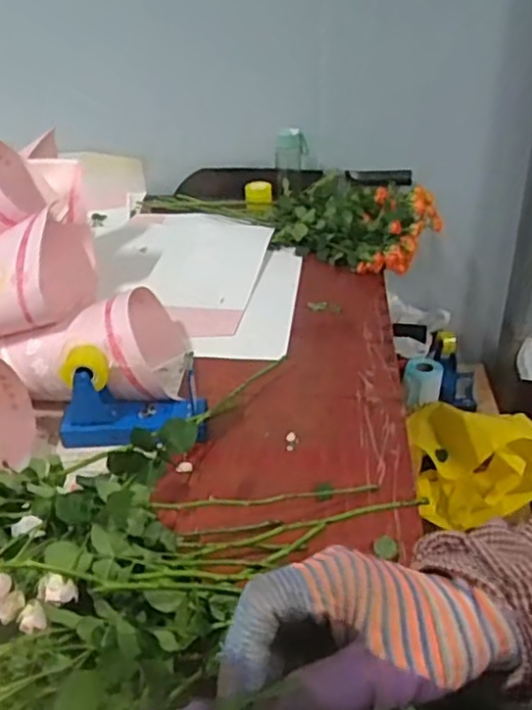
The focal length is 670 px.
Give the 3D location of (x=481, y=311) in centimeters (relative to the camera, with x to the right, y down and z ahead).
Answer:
(56.4, -11.4, 181.7)

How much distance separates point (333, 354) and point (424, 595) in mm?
778

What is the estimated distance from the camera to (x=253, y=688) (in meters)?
0.293

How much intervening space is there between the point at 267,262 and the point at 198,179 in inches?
17.95

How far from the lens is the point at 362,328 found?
1.157m

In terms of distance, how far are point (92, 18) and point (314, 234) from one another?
2.103 ft

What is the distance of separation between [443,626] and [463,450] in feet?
3.765

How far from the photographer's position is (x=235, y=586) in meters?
0.638

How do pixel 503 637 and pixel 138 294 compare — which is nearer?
pixel 503 637

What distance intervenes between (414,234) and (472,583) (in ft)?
3.683

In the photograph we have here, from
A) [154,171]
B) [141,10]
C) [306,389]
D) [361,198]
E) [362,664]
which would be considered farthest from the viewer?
[154,171]

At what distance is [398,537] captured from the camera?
0.787 meters

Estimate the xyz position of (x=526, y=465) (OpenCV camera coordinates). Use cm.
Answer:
(50.3, 21.6, 135.1)

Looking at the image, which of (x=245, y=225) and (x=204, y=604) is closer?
(x=204, y=604)

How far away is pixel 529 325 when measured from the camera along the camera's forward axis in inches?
74.12

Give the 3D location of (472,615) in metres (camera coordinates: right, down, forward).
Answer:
(0.095, 0.121, 0.320)

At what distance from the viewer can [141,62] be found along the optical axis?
145.0 cm

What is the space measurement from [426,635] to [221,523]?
53.4 centimetres

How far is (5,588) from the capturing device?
572mm

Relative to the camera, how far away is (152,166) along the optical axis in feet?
5.766

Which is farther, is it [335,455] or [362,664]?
[335,455]

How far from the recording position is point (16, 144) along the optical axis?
176.2cm

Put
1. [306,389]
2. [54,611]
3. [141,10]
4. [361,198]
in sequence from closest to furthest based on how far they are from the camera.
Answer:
[54,611] → [306,389] → [141,10] → [361,198]
